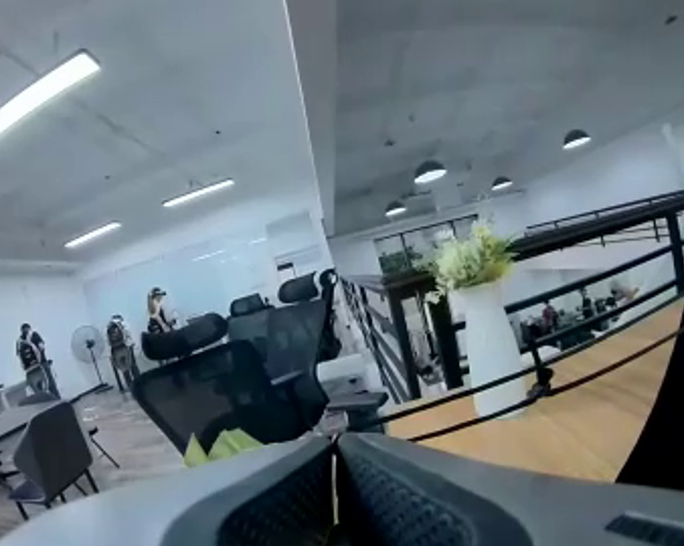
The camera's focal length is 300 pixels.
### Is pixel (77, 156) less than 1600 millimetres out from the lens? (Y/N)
N

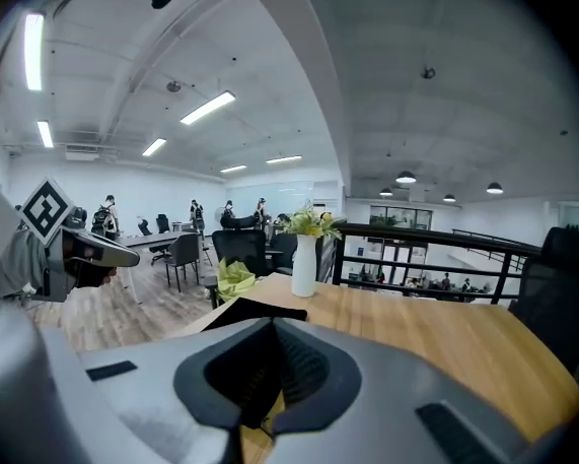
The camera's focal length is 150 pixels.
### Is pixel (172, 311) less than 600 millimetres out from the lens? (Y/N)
N

